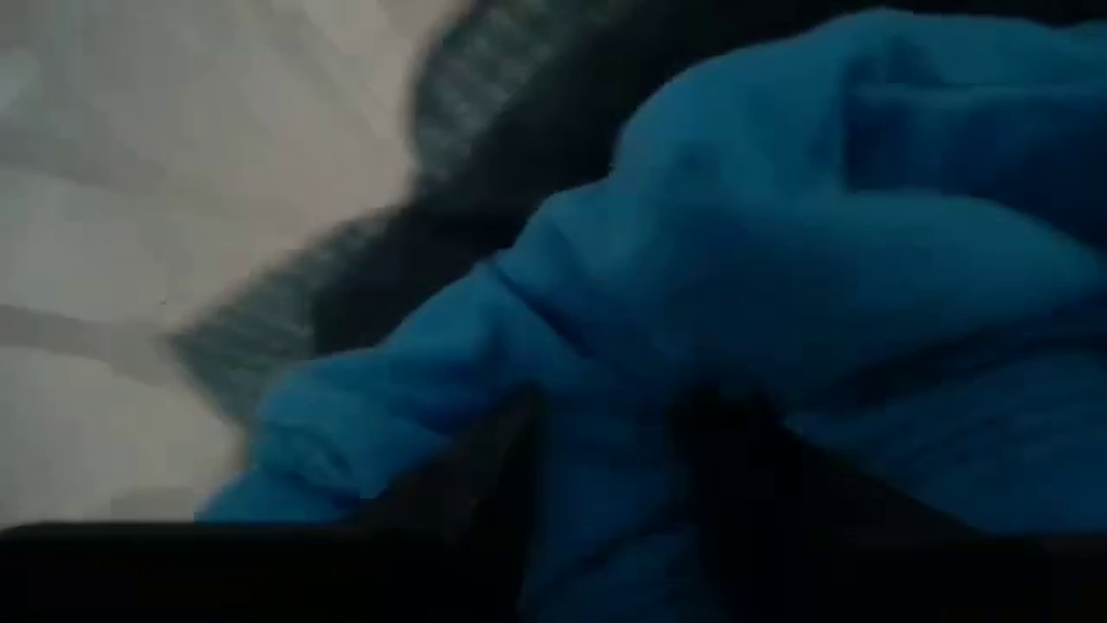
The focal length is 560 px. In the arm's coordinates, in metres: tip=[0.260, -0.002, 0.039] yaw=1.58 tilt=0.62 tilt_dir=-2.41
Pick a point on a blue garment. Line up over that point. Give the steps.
Blue garment: pixel (839, 217)
Where the gripper would land: (609, 409)
Offset right in the picture ~ 0.041 m
Offset up in the picture ~ 0.031 m
Picture right, in the arm's axes = (cos(yaw), sin(yaw)) = (cos(1.58), sin(1.58)) = (-0.009, 1.000)
Picture up, in the arm's axes = (-sin(yaw), cos(yaw)) = (-1.000, -0.009)
Move = offset right * picture right + offset up * picture up = 0.041 * (-0.009, 1.000) + 0.031 * (-1.000, -0.009) = (-0.031, 0.041) m
Target = tip + move = (0.260, -0.002) + (-0.031, 0.041) = (0.229, 0.039) m
Distance to move = sqrt((-0.031)**2 + 0.041**2) = 0.051 m
Lined up already (within 0.02 m)? 0.051 >= 0.02, so no
